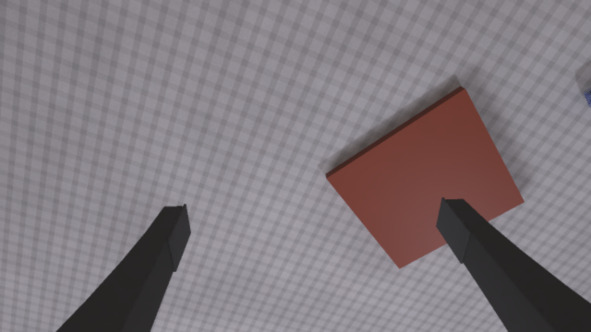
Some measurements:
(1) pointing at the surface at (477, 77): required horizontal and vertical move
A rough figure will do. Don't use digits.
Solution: Ten centimetres right; three centimetres up
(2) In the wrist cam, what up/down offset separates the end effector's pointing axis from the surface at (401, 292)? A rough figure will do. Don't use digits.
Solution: Fourteen centimetres down
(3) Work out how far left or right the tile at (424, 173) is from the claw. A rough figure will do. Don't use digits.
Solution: Eight centimetres right
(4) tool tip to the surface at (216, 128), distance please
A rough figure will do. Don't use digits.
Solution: Eleven centimetres
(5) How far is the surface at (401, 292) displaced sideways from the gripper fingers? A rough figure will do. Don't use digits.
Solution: Eight centimetres right
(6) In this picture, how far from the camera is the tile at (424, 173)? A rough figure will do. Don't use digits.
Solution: Twenty-two centimetres
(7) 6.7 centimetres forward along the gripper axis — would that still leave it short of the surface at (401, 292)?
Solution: Yes
